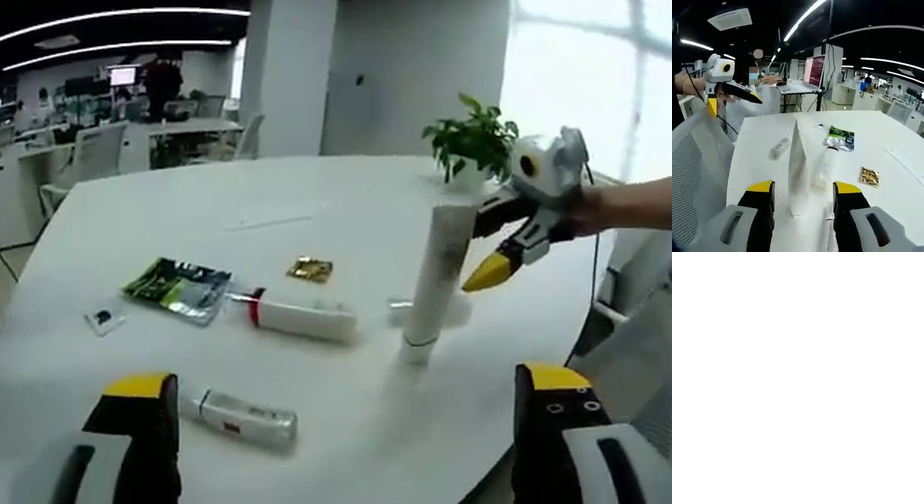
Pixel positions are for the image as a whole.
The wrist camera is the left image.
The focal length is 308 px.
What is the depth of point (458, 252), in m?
0.275
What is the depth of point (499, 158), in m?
0.955
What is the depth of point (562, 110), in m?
1.827
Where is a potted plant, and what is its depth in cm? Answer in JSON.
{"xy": [466, 142], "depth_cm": 99.2}
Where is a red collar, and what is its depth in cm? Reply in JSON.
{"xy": [255, 308], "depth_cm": 34.6}
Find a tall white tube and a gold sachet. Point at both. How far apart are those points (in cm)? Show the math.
Tall white tube: at (431, 277), depth ≈ 27.8 cm
Gold sachet: at (308, 268), depth ≈ 49.2 cm
Difference across the image ≈ 14.1 cm
Depth difference = 49.2 - 27.8 = 21.4 cm
Straight-line distance = √(difference across the image² + depth difference²) = √(14.1² + 21.4²) = 25.6 cm
